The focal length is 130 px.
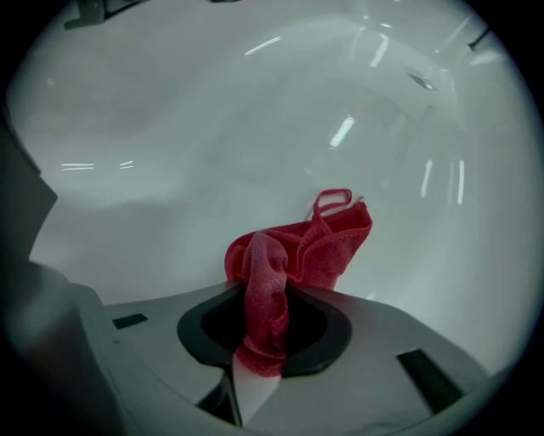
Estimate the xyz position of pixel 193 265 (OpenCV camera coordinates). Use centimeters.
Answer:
(-8.4, 5.2, 12.4)

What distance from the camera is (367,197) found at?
116mm

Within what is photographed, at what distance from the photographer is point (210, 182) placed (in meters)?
0.131

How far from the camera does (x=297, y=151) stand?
12.5cm

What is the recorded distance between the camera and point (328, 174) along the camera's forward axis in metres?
0.122

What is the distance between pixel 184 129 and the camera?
0.130 metres

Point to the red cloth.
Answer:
(292, 251)

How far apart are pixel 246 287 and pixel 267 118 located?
173 millimetres

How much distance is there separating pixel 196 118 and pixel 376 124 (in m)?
0.232

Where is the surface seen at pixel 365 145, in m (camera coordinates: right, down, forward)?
(0.111, -0.085, 0.117)

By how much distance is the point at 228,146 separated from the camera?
0.130 meters

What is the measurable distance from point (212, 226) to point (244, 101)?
15.9cm

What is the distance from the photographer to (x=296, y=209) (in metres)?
0.124

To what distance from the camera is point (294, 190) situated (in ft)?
0.410

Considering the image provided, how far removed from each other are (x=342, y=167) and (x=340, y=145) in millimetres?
27
